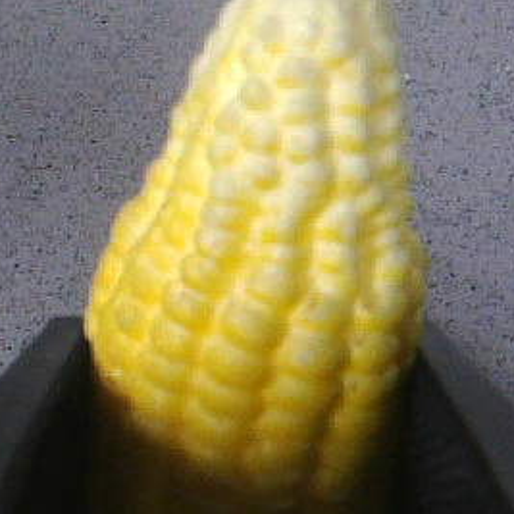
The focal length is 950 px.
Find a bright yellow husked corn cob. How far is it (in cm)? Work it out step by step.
Pixel: (253, 320)
Edge pixels: (94, 277), (420, 308)
Span in pixels = √((420 - 94)² + (308 - 277)²) = 327 px
Actual span ≈ 3.7 cm
Distance = focal length × actual span / span in pixels = 950 × 3.7 / 327 = 10.7 cm
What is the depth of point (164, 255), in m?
0.103
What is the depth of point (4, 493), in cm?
7.7
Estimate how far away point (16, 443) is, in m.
0.085
